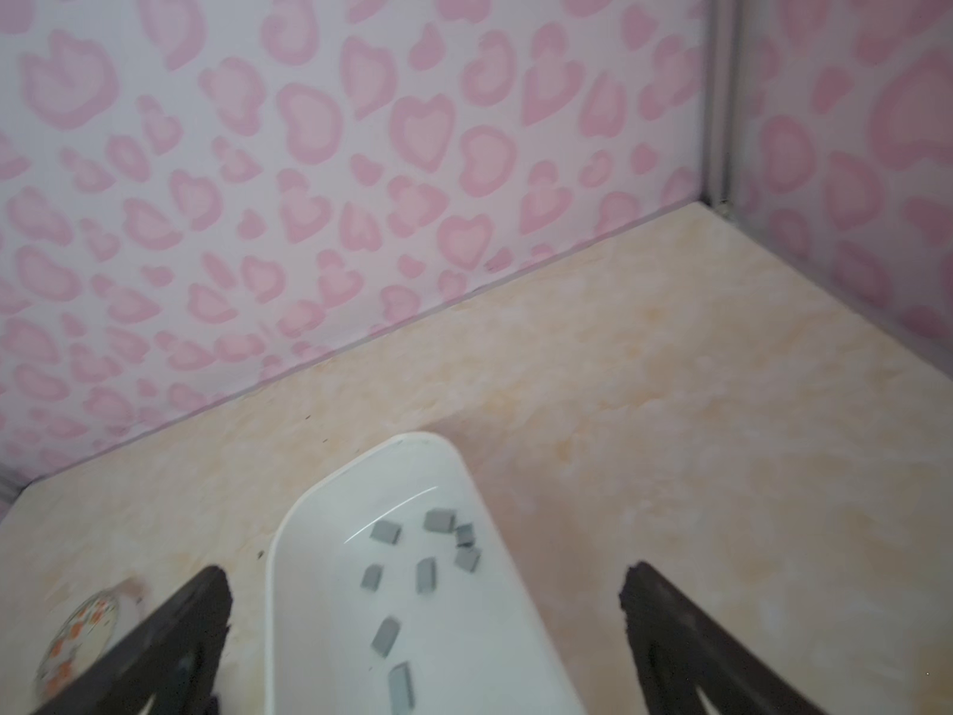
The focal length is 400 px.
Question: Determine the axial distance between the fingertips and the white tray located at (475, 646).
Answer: 0.093 m

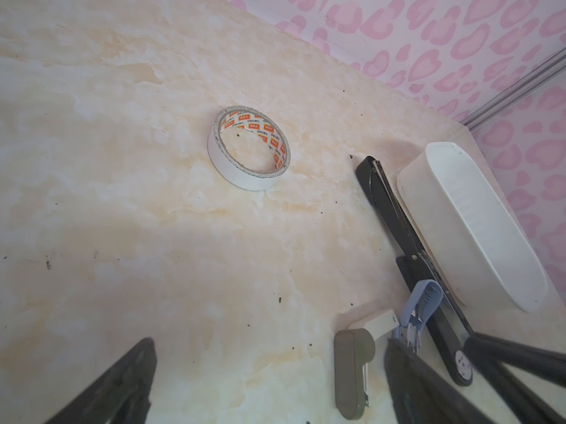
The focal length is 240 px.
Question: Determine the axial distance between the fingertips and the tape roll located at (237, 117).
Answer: 0.236 m

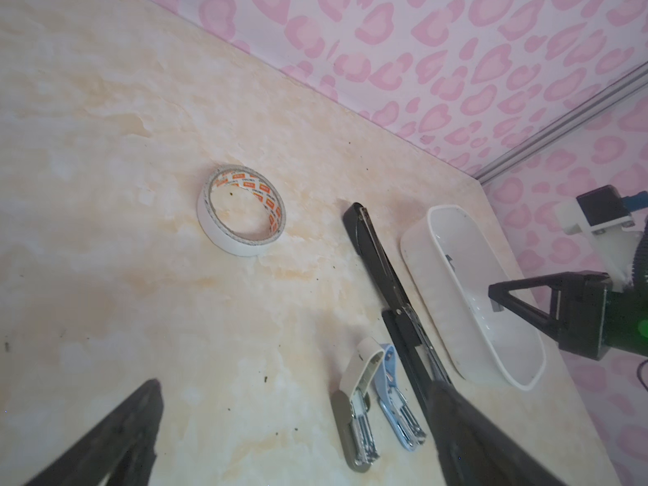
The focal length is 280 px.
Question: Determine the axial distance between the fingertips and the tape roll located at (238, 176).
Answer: 0.243 m

